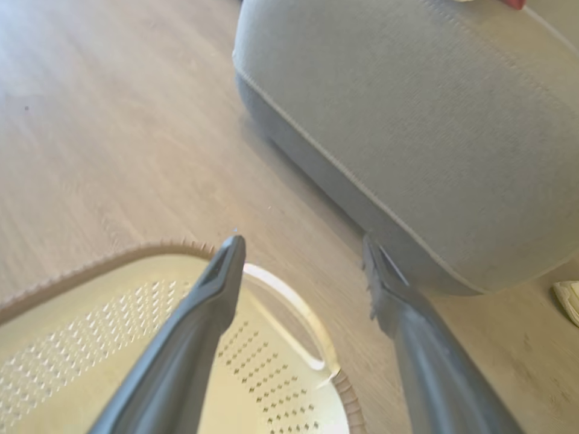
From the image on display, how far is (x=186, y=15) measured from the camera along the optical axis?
75.4cm

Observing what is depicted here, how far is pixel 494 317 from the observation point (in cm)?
55.1

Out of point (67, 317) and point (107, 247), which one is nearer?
point (67, 317)

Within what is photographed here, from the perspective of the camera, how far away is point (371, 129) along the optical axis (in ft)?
1.239

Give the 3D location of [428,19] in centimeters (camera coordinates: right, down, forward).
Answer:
(15.0, -21.6, 29.8)

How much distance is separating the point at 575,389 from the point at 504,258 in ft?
1.462

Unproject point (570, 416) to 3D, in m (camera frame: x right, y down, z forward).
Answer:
(0.512, 0.367, 0.483)

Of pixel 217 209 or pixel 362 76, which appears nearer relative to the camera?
pixel 362 76

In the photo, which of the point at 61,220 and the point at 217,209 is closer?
the point at 61,220

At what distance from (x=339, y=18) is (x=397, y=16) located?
2.74 inches

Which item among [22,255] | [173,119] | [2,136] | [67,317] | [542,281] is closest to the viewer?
[67,317]

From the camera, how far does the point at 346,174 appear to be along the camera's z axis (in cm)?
43.0

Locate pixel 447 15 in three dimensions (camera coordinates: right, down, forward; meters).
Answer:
(0.168, -0.216, 0.290)

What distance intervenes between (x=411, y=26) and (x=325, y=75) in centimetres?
11.8

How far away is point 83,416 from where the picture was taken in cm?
26.3

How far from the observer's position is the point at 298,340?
24.4cm

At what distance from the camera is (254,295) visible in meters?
0.251

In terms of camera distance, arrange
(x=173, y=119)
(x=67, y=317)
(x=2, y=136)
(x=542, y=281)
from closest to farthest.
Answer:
(x=67, y=317)
(x=2, y=136)
(x=173, y=119)
(x=542, y=281)

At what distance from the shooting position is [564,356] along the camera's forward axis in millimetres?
565

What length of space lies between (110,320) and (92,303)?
3.5 centimetres

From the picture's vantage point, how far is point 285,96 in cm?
43.7

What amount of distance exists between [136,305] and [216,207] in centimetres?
22.4

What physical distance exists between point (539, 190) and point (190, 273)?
36.1cm
